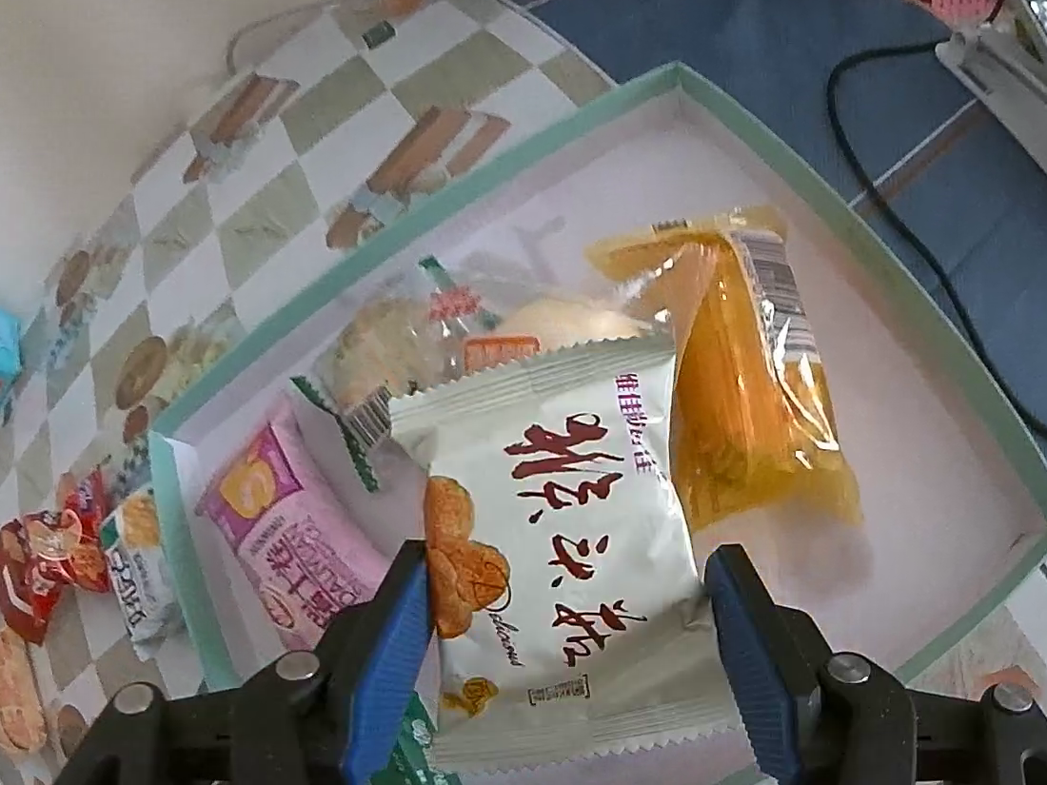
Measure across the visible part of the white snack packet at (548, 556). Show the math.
True span ≈ 5.1 cm
Edge pixels: (431, 577), (688, 533)
Span in the image = √((688 - 431)² + (577 - 533)²) = 261 px
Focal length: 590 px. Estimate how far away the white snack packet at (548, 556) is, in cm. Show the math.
Depth = focal length · true span / span in the image = 590 · 5.1 / 261 = 11.5 cm
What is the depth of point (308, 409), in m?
0.23
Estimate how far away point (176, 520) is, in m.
0.22
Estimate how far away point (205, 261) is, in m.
0.29
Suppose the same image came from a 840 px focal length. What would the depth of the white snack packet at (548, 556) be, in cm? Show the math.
Depth = focal length · true span / span in the image = 840 · 5.1 / 261 = 16.4 cm
